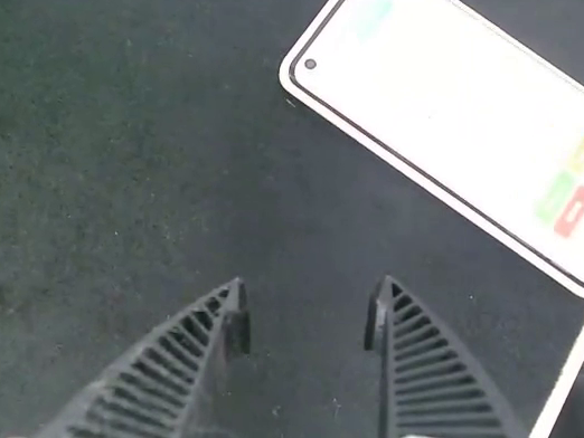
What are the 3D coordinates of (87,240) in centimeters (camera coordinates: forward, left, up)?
(20.1, 8.1, -0.9)

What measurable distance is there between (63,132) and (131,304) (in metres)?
0.07

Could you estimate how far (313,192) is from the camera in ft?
0.69

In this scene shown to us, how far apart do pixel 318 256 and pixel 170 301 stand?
6.2cm

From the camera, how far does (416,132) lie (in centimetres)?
21.4

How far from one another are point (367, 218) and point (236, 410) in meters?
0.09

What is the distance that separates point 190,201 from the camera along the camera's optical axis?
0.673ft

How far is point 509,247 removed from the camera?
21.0 centimetres

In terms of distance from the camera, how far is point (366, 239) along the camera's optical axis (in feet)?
0.68

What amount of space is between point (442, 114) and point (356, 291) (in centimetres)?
8.2

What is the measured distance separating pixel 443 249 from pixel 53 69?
0.579 feet

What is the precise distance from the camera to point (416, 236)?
0.686 ft

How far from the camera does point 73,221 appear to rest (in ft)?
0.66

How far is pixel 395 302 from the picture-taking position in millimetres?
122

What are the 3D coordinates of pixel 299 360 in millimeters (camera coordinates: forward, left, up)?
(200, -3, -56)

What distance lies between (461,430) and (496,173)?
0.491ft

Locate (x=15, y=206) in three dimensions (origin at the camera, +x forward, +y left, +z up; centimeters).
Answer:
(20.1, 11.0, 0.5)

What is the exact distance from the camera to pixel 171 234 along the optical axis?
203 millimetres
